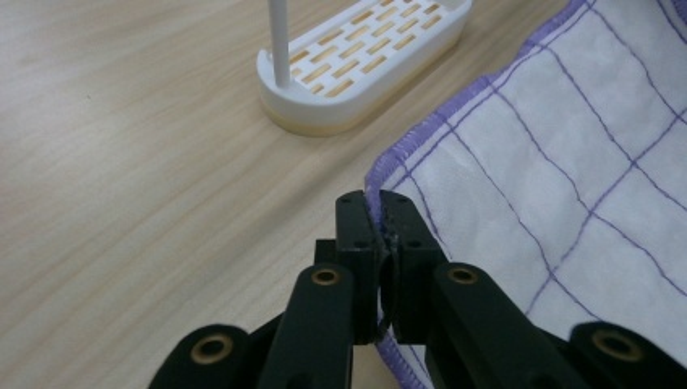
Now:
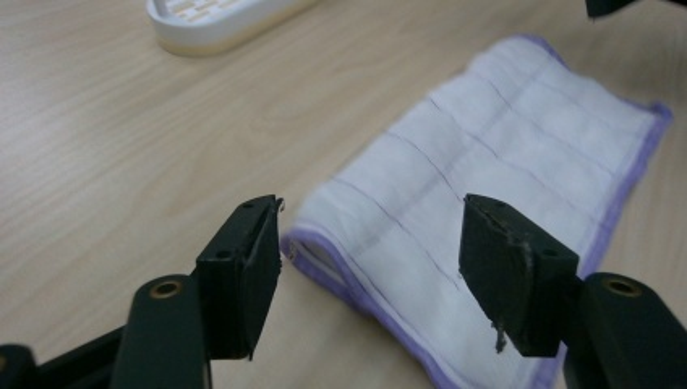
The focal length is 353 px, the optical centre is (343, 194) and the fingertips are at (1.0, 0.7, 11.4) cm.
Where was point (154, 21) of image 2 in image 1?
[270, 93]
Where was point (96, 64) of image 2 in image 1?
[190, 147]
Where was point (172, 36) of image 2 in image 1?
[294, 113]
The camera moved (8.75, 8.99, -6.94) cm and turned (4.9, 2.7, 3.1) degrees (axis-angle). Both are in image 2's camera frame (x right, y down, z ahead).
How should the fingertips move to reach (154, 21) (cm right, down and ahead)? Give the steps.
Same point in image 1: (270, 93)
Lens distortion: small
Corrected for the turn = (270, 93) rotated by (-4.9, -2.7, -3.1) degrees = (250, 128)
Shift in y = 128 - 21 = 107 px
Pixels from centre = 128 - 194 = -66 px
Depth = (focal length * move down - pixels from centre * move ahead) / shift = (353 * 8.99 - (-66) * (-6.94)) / 107 = (3173.47 - 458.04) / 107 = 2715.43 / 107 = 25.4 cm
Right of the camera ≈ -13.8 cm
Down from the camera ≈ -12.5 cm
Offset = (right, down, depth) - fingertips = (-13.8, -12.5, 25.4) - (1.0, 0.7, 11.4) = (-14.8, -13.2, 14.0) cm
Is that point where the fingertips would close? no
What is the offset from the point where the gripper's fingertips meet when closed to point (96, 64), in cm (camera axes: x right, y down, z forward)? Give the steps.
Same point in image 1: (190, 147)
Lens distortion: small
Corrected for the turn = (190, 147) rotated by (-4.9, -2.7, -3.1) degrees = (169, 186)
Shift in y = 186 - 64 = 122 px
Pixels from centre = 186 - 194 = -8 px
Depth = (focal length * move down - pixels from centre * move ahead) / shift = (353 * 8.99 - (-8) * (-6.94)) / 122 = (3173.47 - 55.52) / 122 = 3117.95 / 122 = 25.6 cm
Right of the camera ≈ -18.2 cm
Down from the camera ≈ -9.6 cm
Offset = (right, down, depth) - fingertips = (-18.2, -9.6, 25.6) - (1.0, 0.7, 11.4) = (-19.2, -10.3, 14.2) cm
Is that point where the fingertips would close? no
